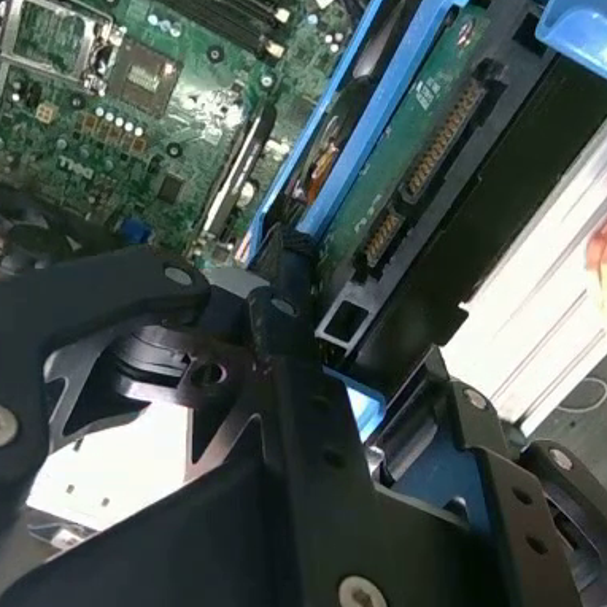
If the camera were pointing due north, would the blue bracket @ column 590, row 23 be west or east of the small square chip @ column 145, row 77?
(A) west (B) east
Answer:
(B)
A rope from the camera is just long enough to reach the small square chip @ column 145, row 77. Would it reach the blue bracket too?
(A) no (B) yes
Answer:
(B)
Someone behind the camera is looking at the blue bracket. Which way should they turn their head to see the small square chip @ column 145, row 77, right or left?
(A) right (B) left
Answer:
(B)
